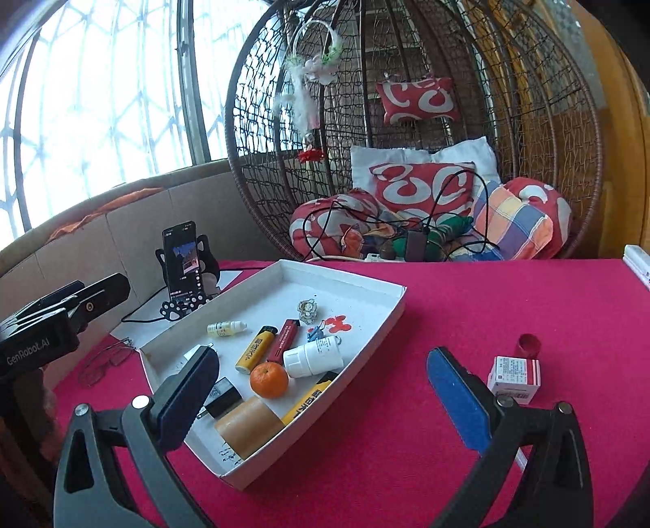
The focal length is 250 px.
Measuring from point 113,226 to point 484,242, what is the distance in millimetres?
852

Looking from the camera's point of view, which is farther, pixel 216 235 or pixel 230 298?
pixel 216 235

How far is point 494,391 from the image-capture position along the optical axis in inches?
6.74

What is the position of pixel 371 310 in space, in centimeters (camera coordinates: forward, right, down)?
(34.7, 6.9, 5.2)

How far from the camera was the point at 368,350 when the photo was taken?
0.253m

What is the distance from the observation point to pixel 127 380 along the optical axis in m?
0.273

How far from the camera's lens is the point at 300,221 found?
0.577 meters

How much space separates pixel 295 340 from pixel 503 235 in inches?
18.93

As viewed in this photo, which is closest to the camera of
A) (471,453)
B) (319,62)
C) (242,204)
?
(471,453)

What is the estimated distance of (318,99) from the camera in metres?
0.775

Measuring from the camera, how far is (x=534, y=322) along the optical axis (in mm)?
237

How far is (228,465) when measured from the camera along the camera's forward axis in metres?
0.170

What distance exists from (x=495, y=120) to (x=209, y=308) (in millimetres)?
1068

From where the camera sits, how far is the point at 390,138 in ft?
3.012

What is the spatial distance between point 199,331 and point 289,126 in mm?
715

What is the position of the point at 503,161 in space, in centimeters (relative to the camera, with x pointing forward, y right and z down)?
(66.4, 65.5, -40.7)

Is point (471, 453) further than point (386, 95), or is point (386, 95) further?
point (386, 95)

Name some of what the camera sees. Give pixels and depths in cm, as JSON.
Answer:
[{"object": "red-clothed table", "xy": [447, 309], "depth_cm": 31.5}, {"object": "small red-and-white medicine box", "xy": [514, 377], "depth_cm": 16.0}]
